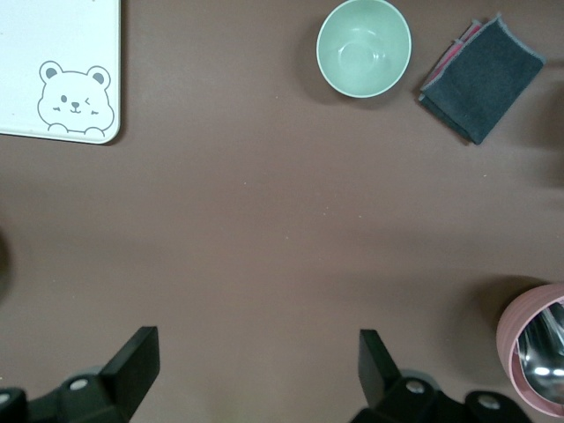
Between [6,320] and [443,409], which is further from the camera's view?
[6,320]

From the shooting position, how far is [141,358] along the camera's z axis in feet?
0.43

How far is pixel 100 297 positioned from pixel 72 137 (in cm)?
26.2

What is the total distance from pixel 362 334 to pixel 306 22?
1.497 feet

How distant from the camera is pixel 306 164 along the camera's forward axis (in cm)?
51.1

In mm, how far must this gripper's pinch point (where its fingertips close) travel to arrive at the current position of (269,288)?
394

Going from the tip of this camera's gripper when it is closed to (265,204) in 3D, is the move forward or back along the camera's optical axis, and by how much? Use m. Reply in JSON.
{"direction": "forward", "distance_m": 0.361}

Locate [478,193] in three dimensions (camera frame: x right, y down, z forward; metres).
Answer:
(0.292, -0.029, 0.511)

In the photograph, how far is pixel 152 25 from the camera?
47.8cm

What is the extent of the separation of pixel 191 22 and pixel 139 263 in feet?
1.23

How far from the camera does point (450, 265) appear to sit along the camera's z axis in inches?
21.06

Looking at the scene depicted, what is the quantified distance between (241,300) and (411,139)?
14.27 inches

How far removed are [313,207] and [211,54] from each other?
0.27 meters

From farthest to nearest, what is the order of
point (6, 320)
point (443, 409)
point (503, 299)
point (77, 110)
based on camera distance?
point (6, 320)
point (503, 299)
point (77, 110)
point (443, 409)

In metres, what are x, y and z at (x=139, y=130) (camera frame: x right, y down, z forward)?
(-0.217, -0.123, 0.509)

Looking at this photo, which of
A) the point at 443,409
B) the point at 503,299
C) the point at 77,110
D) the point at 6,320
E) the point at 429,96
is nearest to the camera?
the point at 443,409

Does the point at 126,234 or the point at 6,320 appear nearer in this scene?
the point at 126,234

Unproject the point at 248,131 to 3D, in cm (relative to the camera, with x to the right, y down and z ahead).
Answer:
(-5.2, -12.0, 50.4)

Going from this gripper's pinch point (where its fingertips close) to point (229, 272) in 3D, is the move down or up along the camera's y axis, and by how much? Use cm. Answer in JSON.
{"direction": "down", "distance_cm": 3.7}

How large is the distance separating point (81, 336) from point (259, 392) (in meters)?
0.32

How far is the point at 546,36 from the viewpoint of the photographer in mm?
465

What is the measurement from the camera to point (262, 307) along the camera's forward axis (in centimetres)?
55.9

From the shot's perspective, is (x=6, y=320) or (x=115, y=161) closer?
(x=115, y=161)

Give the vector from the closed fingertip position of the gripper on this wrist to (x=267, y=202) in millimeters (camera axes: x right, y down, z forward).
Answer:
(-15, -76, 361)

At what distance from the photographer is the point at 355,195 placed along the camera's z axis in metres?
0.52

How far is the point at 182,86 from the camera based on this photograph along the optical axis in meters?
0.49

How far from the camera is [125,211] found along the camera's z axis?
0.54 meters
